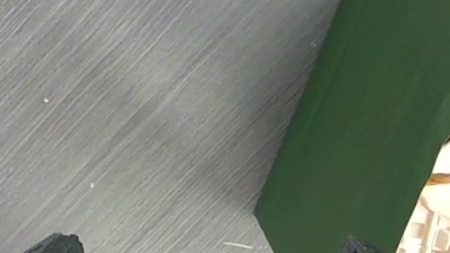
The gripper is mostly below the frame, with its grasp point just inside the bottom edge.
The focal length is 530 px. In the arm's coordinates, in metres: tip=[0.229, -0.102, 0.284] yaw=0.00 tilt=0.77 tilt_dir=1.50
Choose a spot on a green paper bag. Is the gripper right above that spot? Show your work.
Green paper bag: at (426, 11)
Where the gripper would land: (190, 164)
Offset right in the picture ~ 0.096 m
Offset up in the picture ~ 0.080 m
Picture right, in the arm's axes = (cos(yaw), sin(yaw)) = (cos(0.00), sin(0.00)) = (1.000, 0.000)
Picture up, in the arm's axes = (-sin(yaw), cos(yaw)) = (0.000, 1.000)
Move = offset right * picture right + offset up * picture up = 0.096 * (1.000, 0.000) + 0.080 * (0.000, 1.000) = (0.096, 0.080) m
Target = tip + move = (0.229, -0.102) + (0.096, 0.080) = (0.325, -0.022) m
Distance to move = sqrt(0.096**2 + 0.080**2) = 0.125 m
Lined up (within 0.02 m)? 0.125 >= 0.02, so no
